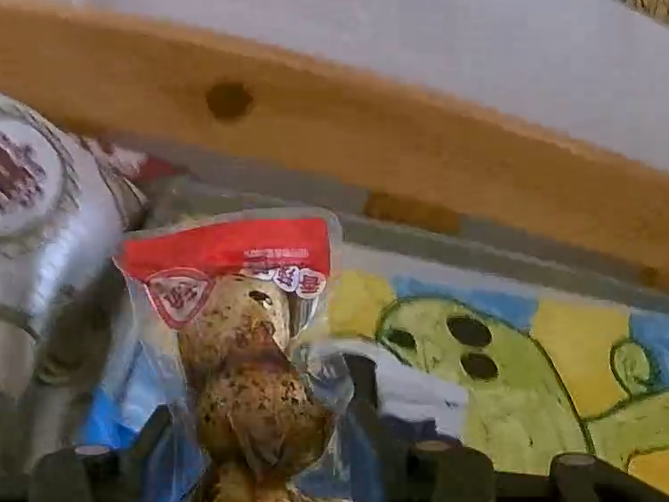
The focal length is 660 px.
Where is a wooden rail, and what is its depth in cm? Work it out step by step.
Location: (347, 106)
Edge pixels: (215, 153), (249, 41)
Apparent size = √((249 - 215)² + (153 - 41)²) = 117 px
Actual size ≈ 5.7 cm
Depth = focal length · actual size / apparent size = 660 · 5.7 / 117 = 32.2 cm
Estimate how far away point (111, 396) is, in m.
0.22
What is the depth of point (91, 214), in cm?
26.0
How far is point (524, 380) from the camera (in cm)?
31.1
